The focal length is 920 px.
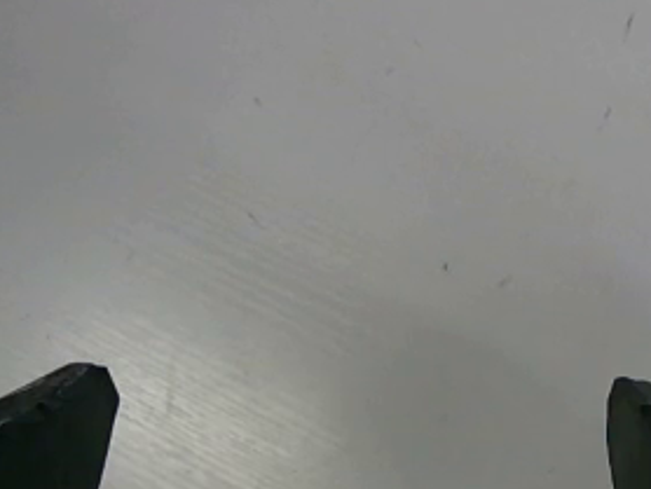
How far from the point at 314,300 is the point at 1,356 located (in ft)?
0.429

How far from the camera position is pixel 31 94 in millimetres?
415

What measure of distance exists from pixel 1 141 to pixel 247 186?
0.106 meters

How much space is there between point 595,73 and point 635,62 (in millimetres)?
24

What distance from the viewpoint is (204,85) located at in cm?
42.7

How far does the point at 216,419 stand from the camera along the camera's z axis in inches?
15.09

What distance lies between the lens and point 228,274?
1.319 feet

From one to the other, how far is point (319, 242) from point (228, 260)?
4.1 cm

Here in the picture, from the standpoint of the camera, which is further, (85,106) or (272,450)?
(85,106)

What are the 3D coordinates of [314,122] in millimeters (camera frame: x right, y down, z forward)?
(-4, -56, 428)

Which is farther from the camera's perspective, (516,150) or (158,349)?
(516,150)

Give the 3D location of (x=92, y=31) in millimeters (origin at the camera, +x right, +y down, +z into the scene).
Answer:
(-104, -96, 428)

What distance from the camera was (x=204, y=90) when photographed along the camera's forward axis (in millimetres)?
426

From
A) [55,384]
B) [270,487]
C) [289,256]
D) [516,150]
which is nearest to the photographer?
[55,384]

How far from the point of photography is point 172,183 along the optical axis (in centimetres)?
41.1

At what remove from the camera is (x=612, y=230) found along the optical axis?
1.416 feet

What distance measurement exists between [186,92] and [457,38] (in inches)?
5.27

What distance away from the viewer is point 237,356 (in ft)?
1.286

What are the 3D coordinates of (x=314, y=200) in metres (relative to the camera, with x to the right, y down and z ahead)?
(-0.004, -0.020, 0.417)

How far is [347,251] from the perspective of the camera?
1.352 feet

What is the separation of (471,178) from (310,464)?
151mm

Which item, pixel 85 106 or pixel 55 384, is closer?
pixel 55 384

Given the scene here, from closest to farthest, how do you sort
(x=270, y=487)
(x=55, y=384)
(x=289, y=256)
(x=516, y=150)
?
1. (x=55, y=384)
2. (x=270, y=487)
3. (x=289, y=256)
4. (x=516, y=150)
